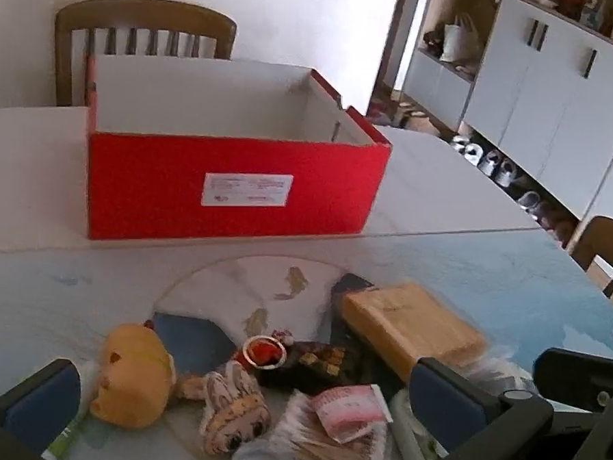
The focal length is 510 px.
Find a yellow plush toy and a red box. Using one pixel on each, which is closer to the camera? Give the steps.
Yellow plush toy: pixel (135, 361), depth ≈ 29.8 cm
Red box: pixel (196, 148), depth ≈ 41.4 cm
Comparison: 29.8 < 41.4
Closer: yellow plush toy
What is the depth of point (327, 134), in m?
0.59
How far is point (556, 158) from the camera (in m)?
2.08
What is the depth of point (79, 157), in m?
0.56
